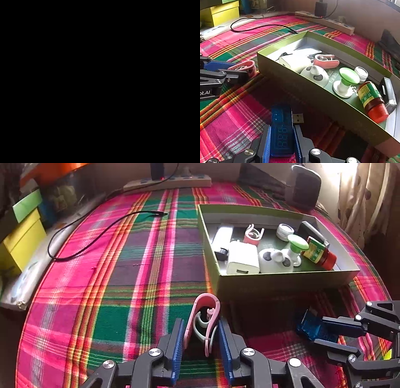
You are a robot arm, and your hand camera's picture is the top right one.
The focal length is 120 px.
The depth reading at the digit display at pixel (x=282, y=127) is 110 millimetres.
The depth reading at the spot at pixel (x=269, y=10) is 544 millimetres.
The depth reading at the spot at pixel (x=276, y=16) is 475 millimetres.
